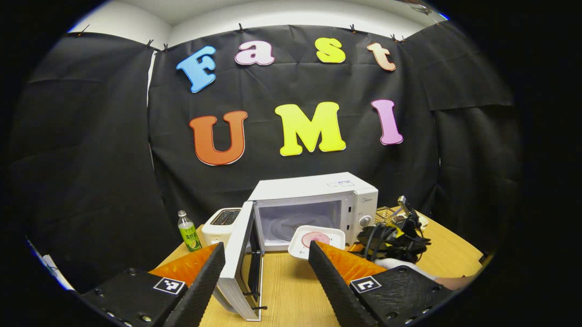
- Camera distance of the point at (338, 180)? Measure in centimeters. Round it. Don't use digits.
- Sixty centimetres
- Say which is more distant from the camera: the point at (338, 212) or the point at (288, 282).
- The point at (338, 212)
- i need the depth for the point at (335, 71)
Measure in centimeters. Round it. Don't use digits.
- Eighty-four centimetres
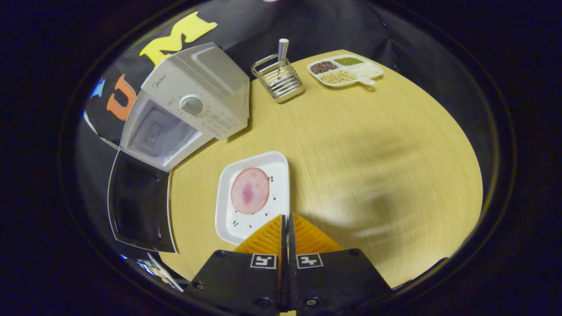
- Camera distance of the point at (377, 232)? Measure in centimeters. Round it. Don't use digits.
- Twelve centimetres
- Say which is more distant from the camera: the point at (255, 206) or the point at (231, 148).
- The point at (231, 148)
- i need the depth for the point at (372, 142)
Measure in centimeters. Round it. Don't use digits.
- Seventeen centimetres
